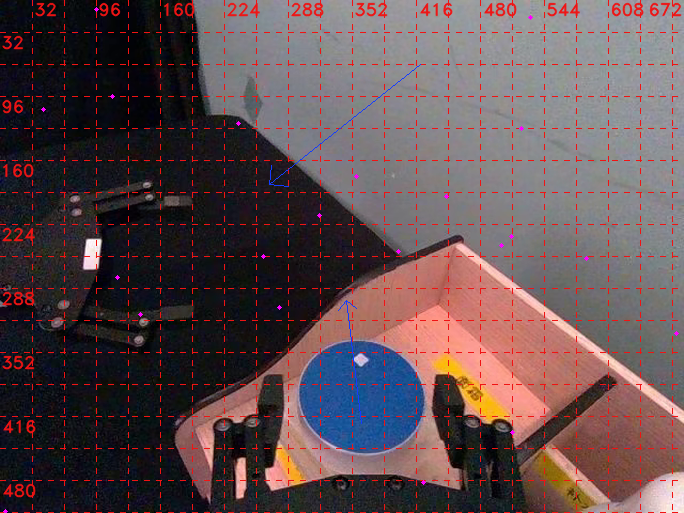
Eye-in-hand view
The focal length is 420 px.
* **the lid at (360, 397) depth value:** 154 mm
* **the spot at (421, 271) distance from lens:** 253 mm
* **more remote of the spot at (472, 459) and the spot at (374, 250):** the spot at (374, 250)
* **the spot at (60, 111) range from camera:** 710 mm
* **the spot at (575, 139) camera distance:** 265 mm
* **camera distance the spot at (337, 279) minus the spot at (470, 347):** 167 mm
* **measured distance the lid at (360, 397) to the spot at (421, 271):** 116 mm
